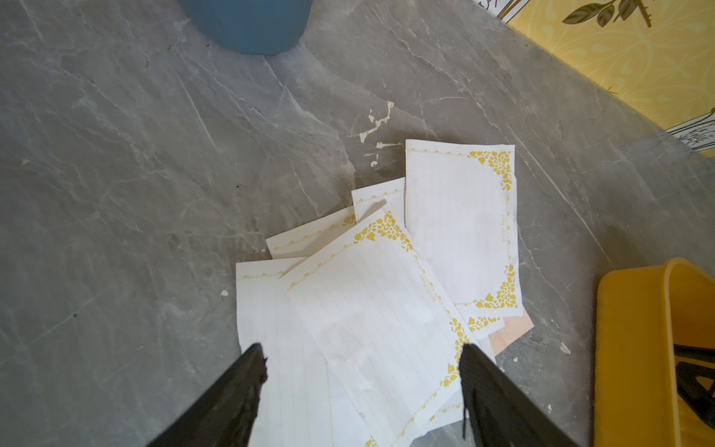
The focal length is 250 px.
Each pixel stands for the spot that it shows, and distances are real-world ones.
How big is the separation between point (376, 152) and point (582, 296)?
286 millimetres

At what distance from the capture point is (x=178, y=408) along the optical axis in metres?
0.149

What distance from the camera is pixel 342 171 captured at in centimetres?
22.2

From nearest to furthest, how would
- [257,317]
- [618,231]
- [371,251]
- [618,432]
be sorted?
[257,317] → [371,251] → [618,432] → [618,231]

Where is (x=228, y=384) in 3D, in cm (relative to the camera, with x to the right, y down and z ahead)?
(-3.8, 4.5, 7.2)

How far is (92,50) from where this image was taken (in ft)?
0.578

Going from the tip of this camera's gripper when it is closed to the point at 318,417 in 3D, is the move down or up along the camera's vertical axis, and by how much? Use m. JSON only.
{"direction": "down", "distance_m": 0.078}

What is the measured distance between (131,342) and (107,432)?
0.140 ft

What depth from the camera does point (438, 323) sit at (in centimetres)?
20.2

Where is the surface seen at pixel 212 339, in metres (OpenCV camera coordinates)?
(-0.096, 0.076, 0.163)

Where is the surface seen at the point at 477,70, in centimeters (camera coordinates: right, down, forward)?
(15.1, -17.5, 31.9)

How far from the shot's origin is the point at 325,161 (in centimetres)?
21.9

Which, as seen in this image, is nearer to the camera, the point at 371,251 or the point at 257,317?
the point at 257,317

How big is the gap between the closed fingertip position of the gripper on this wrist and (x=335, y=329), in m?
0.095

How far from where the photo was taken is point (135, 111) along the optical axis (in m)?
0.177

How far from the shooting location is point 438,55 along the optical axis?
0.301 meters

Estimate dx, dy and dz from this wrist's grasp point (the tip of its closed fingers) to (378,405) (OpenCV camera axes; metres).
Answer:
(0.014, 0.078, 0.085)

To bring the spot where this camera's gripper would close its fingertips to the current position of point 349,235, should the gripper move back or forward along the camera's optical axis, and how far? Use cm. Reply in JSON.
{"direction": "forward", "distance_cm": 10.2}

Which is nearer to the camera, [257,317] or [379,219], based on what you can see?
[257,317]

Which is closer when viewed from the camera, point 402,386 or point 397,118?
point 402,386

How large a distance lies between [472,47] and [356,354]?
0.368 metres

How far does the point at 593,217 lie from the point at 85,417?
0.510m

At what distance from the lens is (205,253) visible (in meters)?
0.172

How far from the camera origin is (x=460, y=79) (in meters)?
0.305

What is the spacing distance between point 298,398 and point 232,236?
114 millimetres

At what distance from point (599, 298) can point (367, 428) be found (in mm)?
298

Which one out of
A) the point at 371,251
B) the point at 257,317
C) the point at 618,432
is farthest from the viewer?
the point at 618,432
